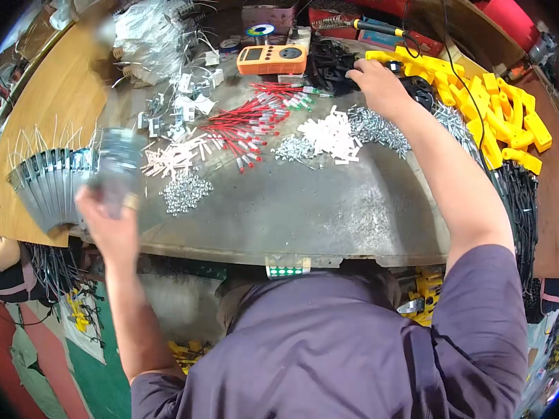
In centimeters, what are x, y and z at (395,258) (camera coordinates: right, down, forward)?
(18.6, 7.8, 30.2)

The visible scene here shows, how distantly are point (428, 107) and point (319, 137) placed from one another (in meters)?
0.26

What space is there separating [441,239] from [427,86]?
0.33 m

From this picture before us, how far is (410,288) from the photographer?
3.119 ft

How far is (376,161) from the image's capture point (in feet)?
1.11

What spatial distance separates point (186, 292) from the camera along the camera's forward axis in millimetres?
1035

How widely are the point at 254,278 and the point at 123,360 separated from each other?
316 mm

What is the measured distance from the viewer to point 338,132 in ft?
1.13

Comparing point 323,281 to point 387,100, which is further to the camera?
point 323,281

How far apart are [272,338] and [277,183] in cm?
22.4

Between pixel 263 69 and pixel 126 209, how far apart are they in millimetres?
326

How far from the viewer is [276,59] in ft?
1.05

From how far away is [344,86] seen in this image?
1.220 ft

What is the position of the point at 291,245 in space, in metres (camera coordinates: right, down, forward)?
(0.017, 0.052, 0.313)

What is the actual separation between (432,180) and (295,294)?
27.9cm

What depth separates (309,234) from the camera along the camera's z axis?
316mm

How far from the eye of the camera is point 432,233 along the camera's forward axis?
1.016 feet

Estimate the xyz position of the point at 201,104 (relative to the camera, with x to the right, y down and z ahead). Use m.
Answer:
(-0.144, -0.198, 0.347)

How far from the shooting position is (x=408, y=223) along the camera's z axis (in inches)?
12.42
